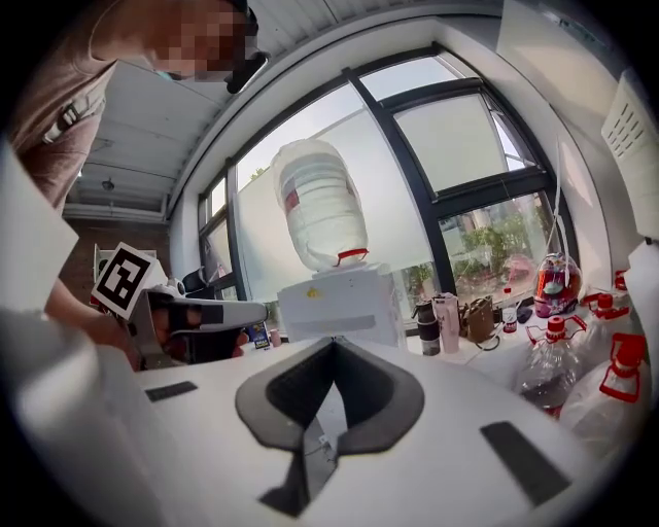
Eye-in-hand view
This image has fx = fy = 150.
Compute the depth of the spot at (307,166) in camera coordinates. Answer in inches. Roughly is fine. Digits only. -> 17
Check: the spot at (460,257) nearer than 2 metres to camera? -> yes
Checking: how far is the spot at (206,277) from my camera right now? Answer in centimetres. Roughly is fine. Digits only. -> 180
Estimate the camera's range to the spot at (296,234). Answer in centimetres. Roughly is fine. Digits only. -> 46
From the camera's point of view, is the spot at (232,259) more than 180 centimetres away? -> no
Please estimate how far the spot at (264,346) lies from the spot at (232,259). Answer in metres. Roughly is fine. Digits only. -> 0.89
